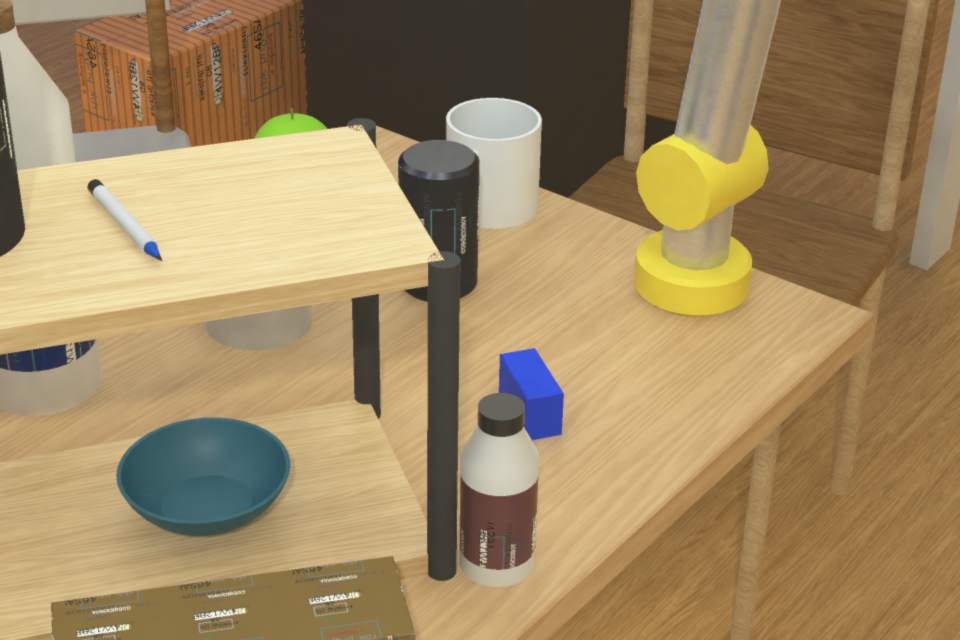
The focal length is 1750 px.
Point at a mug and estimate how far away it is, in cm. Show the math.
Pixel: (501, 158)
Edges: (494, 98), (494, 228)
Size in pixels = 228 − 98 = 130 px
Actual size ≈ 12.2 cm
Distance from the camera = focal length × actual size ÷ size in pixels = 1750 × 12.2 ÷ 130 = 164.2 cm
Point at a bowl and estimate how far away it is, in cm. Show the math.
Pixel: (203, 475)
Edges: (116, 476), (287, 476)
Size in pixels = 287 − 116 = 171 px
Actual size ≈ 11.4 cm
Distance from the camera = focal length × actual size ÷ size in pixels = 1750 × 11.4 ÷ 171 = 116.7 cm
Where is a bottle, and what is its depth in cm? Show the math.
Pixel: (498, 495)
Edges: (460, 489), (537, 490)
Size in pixels = √((537 − 460)² + (490 − 489)²) = 77 px
Actual size ≈ 5.0 cm
Distance from the camera = focal length × actual size ÷ size in pixels = 1750 × 5.0 ÷ 77 = 113.6 cm
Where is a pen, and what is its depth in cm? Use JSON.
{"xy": [124, 218], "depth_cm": 105.8}
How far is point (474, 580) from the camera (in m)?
1.165
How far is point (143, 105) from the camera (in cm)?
294.0
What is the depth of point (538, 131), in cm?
153.9
